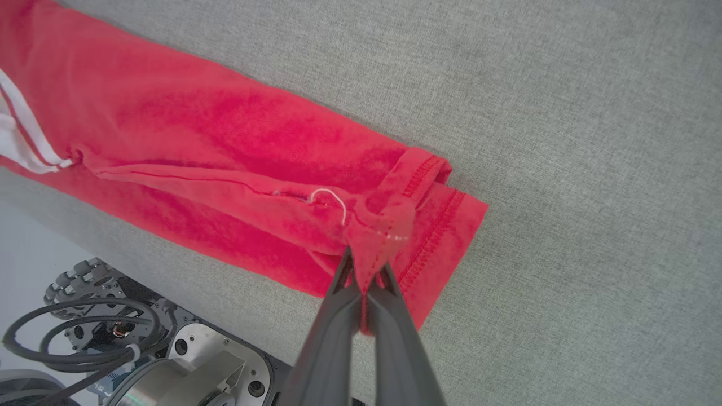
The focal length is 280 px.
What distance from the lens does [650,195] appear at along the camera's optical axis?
0.14 m

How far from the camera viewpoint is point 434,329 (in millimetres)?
166

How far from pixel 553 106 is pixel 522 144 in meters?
0.03

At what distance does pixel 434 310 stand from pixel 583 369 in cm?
8.9

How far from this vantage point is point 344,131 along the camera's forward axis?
15.4 centimetres

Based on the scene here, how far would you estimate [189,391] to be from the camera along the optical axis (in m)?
0.33

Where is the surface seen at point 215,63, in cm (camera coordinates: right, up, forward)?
(-9.0, 8.6, 16.9)

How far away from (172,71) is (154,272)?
0.16 meters

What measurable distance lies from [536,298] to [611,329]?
44mm

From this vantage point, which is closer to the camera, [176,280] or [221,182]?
[221,182]

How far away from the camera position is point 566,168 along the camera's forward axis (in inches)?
5.76

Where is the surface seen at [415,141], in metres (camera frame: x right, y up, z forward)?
(0.031, 0.035, 0.158)

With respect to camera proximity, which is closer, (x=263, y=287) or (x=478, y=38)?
(x=478, y=38)

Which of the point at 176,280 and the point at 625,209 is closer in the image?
the point at 625,209

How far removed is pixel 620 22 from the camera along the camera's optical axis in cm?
14.0

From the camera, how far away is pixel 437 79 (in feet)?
0.51

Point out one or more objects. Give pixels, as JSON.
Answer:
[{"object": "bunched red hem", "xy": [389, 220]}]

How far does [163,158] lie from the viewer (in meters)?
0.17
